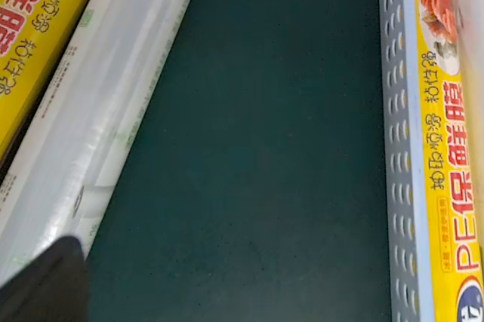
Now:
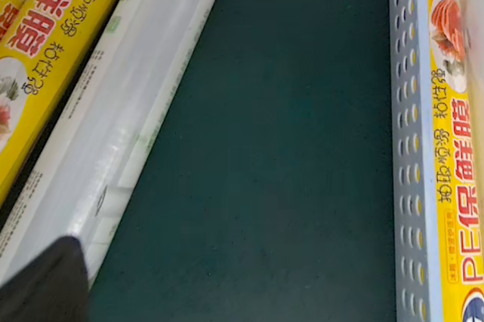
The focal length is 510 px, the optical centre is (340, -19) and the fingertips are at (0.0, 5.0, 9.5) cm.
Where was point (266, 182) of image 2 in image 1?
[254, 174]
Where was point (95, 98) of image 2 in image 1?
[69, 95]
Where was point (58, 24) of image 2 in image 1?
[29, 20]
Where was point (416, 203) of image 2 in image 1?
[406, 192]
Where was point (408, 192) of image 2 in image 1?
[399, 180]
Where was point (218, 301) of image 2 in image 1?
[208, 296]
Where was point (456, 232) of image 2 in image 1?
[449, 220]
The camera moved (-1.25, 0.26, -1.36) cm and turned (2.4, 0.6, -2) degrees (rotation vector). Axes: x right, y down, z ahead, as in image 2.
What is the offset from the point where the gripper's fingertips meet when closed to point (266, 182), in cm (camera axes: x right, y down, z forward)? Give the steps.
Match in image 1: (254, 174)
Lens distortion: small
Without the rotation = (254, 174) rotated by (-2.4, -0.6, 2) degrees = (240, 196)
Shift in x = 240 − 266 = -26 px
Pixels from centre = 240 − 340 = -100 px
Depth = (focal length × move right − pixels from centre × move ahead) / shift = (510 × (-1.25) − (-100) × (-1.36)) / (-26) = (-637.5 − 136) / (-26) = -773.5 / (-26) = 29.8 cm
Right of the camera ≈ -4.3 cm
Down from the camera ≈ 11.0 cm
From the fingertips = (right, down, depth) − fingertips = (-4.3, 11.0, 29.8) − (0.0, 5.0, 9.5) = (-4.3, 6.0, 20.3) cm
Would closing now pinch that exact spot? no
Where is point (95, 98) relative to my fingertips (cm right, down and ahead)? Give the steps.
Match in image 1: (69, 95)
Lens distortion: small
Without the rotation = (69, 95) rotated by (-2.4, -0.6, 2) degrees = (55, 109)
Shift in x = 55 − 95 = -40 px
Pixels from centre = 55 − 340 = -285 px
Depth = (focal length × move right − pixels from centre × move ahead) / shift = (510 × (-1.25) − (-285) × (-1.36)) / (-40) = (-637.5 − 387.6) / (-40) = -1025.1 / (-40) = 25.6 cm
Right of the camera ≈ -12.3 cm
Down from the camera ≈ 5.5 cm
From the fingertips = (right, down, depth) − fingertips = (-12.3, 5.5, 25.6) − (0.0, 5.0, 9.5) = (-12.3, 0.5, 16.1) cm
Would closing now pinch that exact spot? no
